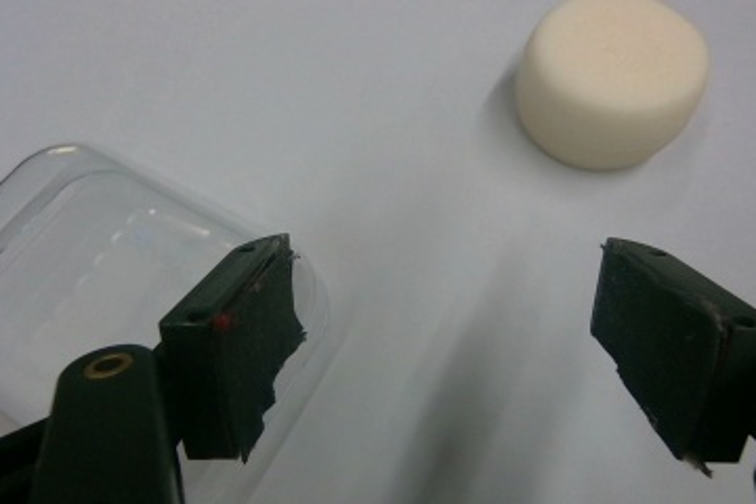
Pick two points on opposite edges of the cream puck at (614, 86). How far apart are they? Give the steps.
Actual span ≈ 6.3 cm
Edge pixels: (515, 86), (704, 86)
Apparent span = 704 - 515 = 189 px
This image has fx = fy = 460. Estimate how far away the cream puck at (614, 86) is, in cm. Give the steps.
Distance from the camera = focal length × actual span / apparent span = 460 × 6.3 / 189 = 15.3 cm
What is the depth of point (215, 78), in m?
0.215
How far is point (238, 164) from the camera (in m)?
0.191
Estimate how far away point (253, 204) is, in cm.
18.3
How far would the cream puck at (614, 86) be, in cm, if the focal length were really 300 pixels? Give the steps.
Distance from the camera = focal length × actual span / apparent span = 300 × 6.3 / 189 = 10.0 cm
